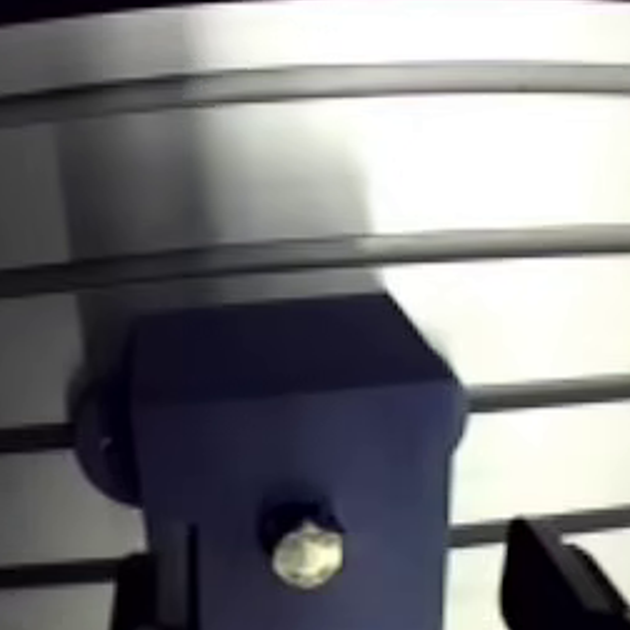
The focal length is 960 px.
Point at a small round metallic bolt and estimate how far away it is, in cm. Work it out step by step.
Location: (306, 558)
Opposite edges: (273, 555), (341, 555)
Span in the image = 341 − 273 = 68 px
True span ≈ 1.6 cm
Distance = focal length × true span ÷ span in the image = 960 × 1.6 ÷ 68 = 22.6 cm
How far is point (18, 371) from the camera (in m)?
0.28
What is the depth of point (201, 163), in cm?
25.8
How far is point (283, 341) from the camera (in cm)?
24.3
